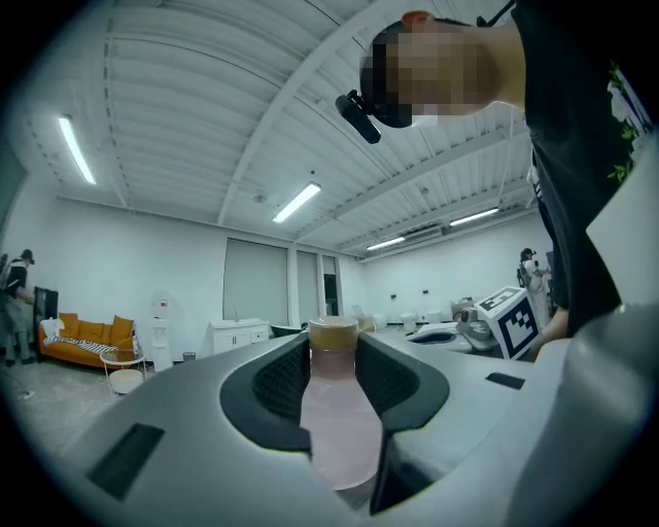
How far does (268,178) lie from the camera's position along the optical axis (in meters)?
2.207

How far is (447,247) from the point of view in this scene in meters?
4.475

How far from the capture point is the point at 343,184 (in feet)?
8.385

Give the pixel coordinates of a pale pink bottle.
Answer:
(340, 422)

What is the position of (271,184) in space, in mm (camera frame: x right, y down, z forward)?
(-989, -1286, 2363)

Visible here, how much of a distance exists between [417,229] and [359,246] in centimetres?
205.0

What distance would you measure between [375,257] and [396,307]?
6.865ft

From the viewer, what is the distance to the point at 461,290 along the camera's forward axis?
13.290 ft

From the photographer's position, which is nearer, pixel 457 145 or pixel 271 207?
pixel 457 145

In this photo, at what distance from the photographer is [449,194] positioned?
2789mm

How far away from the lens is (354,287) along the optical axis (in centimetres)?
603.5

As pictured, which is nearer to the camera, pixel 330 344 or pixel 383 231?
pixel 330 344

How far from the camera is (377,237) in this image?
4573 mm

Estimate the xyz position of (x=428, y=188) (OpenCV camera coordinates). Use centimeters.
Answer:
(198.5, -146.1, 265.9)

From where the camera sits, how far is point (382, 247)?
5792mm

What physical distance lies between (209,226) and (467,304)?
6.976 metres

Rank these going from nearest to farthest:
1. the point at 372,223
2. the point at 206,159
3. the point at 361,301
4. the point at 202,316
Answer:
the point at 206,159 < the point at 202,316 < the point at 372,223 < the point at 361,301

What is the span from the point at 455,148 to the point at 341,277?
189.18 inches
